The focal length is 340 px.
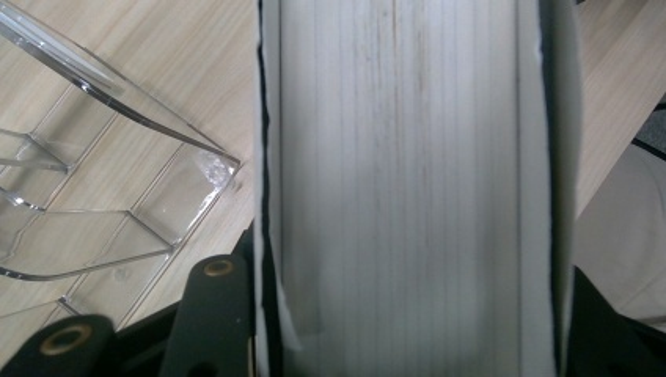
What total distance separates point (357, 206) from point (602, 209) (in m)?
0.365

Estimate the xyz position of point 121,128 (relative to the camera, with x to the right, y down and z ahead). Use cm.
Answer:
(-15.9, -4.6, 25.5)

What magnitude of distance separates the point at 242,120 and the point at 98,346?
0.712 ft

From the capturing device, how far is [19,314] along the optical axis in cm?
24.9

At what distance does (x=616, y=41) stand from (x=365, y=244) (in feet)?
1.022

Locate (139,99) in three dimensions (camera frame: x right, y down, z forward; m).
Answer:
(-0.146, -0.067, 0.254)

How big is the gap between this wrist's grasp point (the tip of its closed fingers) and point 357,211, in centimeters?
5.0

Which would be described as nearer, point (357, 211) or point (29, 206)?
point (357, 211)

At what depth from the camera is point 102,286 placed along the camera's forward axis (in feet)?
0.821

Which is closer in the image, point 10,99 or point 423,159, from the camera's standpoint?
point 423,159

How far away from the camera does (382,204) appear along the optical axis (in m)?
0.064

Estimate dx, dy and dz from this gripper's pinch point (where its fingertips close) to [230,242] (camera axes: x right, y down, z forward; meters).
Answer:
(-0.086, 0.033, 0.140)

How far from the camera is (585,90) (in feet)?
0.846

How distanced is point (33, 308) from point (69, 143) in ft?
0.407

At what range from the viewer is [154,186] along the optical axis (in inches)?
9.99

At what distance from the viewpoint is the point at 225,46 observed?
257 mm

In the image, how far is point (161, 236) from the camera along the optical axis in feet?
0.828

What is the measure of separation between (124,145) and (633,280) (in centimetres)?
45.9

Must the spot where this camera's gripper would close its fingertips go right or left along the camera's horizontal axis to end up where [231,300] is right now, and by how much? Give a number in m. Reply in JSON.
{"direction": "left", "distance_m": 0.029}

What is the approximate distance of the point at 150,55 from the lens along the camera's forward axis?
0.257m

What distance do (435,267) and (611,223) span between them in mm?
361

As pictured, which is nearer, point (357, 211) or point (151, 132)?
point (357, 211)

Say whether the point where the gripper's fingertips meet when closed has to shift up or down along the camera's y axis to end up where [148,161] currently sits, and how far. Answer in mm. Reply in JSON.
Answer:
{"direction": "up", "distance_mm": 28}

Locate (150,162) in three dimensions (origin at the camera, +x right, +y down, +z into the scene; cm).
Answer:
(-13.7, -2.0, 25.4)

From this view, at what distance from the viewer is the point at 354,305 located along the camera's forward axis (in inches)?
2.54
